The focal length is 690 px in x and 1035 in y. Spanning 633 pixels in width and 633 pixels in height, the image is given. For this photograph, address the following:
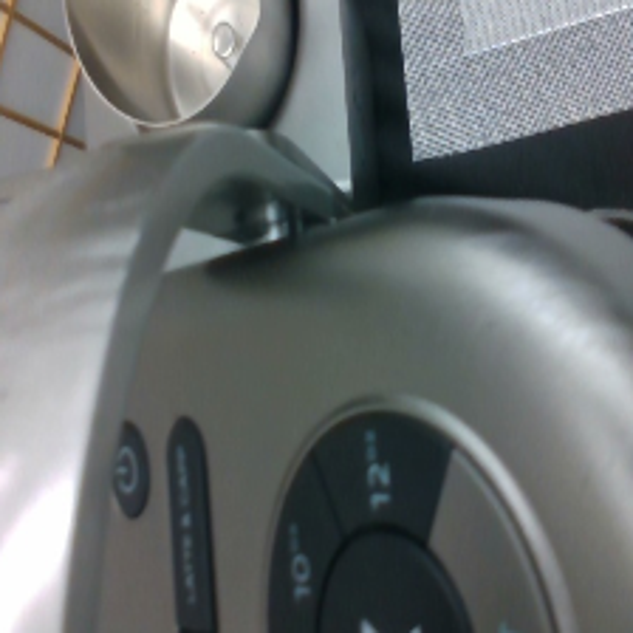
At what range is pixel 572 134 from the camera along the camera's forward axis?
17.50 inches

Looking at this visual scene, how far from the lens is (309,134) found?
34.1cm

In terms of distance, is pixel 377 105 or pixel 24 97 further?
pixel 24 97

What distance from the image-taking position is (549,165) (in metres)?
0.447

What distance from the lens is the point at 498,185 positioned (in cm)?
45.2

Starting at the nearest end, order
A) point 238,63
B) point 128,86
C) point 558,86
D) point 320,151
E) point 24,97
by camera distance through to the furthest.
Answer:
1. point 238,63
2. point 320,151
3. point 128,86
4. point 558,86
5. point 24,97

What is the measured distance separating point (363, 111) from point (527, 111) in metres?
0.117

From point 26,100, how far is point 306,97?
57.6 cm

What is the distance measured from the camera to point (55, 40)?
2.624 ft

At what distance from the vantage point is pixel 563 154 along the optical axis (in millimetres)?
445

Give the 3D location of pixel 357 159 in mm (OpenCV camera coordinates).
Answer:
(16, -54, 359)

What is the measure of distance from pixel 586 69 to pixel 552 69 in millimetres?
20

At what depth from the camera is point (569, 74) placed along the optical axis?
1.462 ft

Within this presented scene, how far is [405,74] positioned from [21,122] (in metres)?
0.527

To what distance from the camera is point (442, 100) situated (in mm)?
461

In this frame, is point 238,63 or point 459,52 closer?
point 238,63

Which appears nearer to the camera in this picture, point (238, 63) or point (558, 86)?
point (238, 63)

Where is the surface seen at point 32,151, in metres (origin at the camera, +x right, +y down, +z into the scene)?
(-0.341, -0.128, 0.813)

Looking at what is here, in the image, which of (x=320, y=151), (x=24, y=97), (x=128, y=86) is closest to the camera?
(x=320, y=151)

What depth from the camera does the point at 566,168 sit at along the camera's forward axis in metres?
0.445

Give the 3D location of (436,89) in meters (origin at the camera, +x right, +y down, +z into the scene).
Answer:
(0.073, -0.101, 0.462)

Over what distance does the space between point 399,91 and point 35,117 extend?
52.0cm

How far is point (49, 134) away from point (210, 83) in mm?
497
